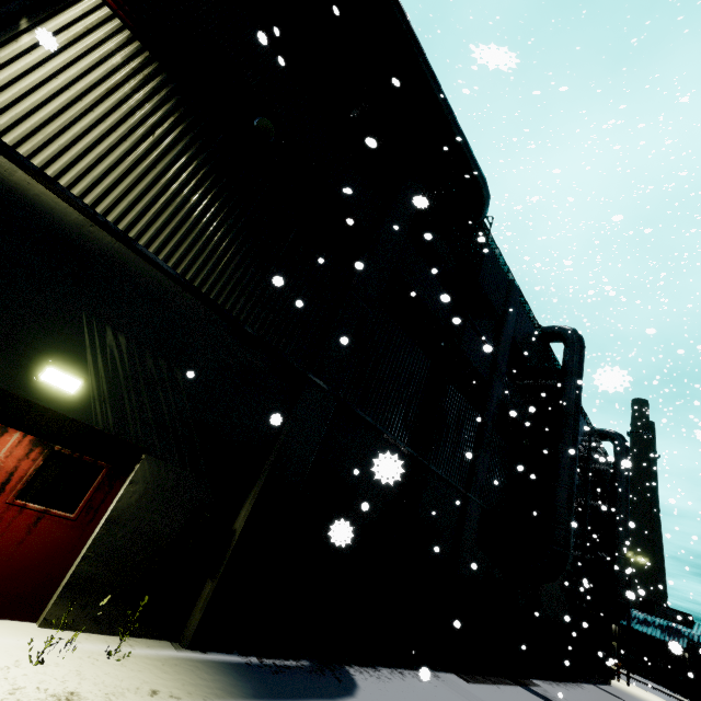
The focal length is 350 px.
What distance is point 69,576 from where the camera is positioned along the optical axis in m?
4.68

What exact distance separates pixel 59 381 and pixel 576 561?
26812 millimetres

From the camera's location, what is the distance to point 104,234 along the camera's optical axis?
5230mm

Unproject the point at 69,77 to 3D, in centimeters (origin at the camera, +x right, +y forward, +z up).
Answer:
(-406, 506, 395)

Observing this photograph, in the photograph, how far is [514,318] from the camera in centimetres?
1603

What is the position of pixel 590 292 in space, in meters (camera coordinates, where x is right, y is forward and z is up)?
(8.55, 12.47, 2.05)

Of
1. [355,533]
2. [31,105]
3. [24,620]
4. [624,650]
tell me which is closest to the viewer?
[24,620]

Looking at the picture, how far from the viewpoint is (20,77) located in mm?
4684

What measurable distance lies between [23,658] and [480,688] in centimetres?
1153

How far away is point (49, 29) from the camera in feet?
16.2

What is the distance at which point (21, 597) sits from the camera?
14.5ft

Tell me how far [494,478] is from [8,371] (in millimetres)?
14647

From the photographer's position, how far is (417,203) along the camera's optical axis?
3576 millimetres

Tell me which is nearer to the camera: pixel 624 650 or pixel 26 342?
pixel 26 342

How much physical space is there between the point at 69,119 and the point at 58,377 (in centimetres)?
369

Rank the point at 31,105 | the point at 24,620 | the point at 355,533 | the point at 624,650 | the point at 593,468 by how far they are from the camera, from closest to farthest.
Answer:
the point at 24,620, the point at 31,105, the point at 355,533, the point at 593,468, the point at 624,650

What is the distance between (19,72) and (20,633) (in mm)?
7130

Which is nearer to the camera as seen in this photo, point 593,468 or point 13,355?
point 13,355

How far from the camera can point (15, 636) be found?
411cm

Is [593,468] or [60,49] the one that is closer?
[60,49]

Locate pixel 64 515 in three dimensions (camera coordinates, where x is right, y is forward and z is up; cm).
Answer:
(-389, 476, -224)

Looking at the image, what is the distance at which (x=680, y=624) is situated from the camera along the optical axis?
2191 inches

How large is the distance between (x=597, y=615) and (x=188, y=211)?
30556 mm
